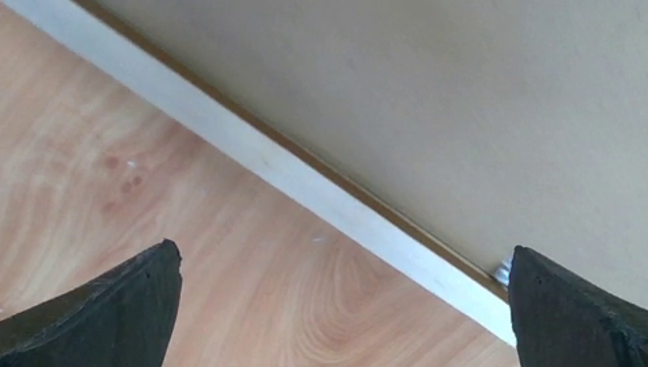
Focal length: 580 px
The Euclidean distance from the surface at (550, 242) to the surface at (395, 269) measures 6 cm.
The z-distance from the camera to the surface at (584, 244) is 23 cm.
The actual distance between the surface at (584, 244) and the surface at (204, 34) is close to 17 cm.
